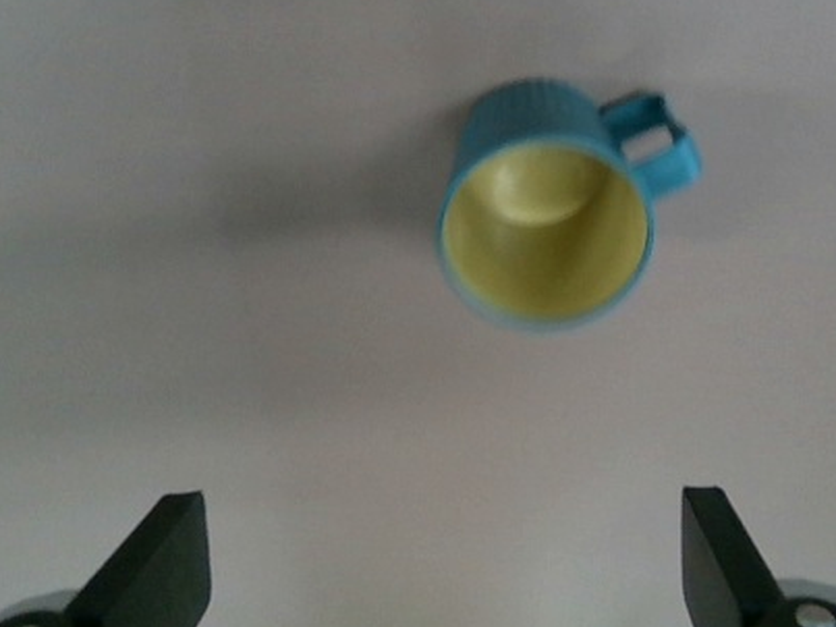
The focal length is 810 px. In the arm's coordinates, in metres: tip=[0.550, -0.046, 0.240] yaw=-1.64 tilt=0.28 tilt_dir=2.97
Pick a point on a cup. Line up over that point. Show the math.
Cup: at (546, 216)
Where the gripper would land: (484, 138)
Error right in the picture ≈ 0.030 m
Error up in the picture ≈ -0.041 m
Picture right, in the arm's axes = (cos(yaw), sin(yaw)) = (cos(-1.64), sin(-1.64)) = (-0.069, -0.998)
Picture up, in the arm's axes = (-sin(yaw), cos(yaw)) = (0.998, -0.069)
Move = error right * picture right + error up * picture up = 0.030 * (-0.069, -0.998) + (-0.041) * (0.998, -0.069) = (-0.043, -0.027) m
Target = tip + move = (0.550, -0.046) + (-0.043, -0.027) = (0.507, -0.073) m
Distance to move = sqrt((-0.043)^2 + (-0.027)^2) = 0.051 m
Lined up to begin with (within 0.02 m)? 0.051 >= 0.02, so no
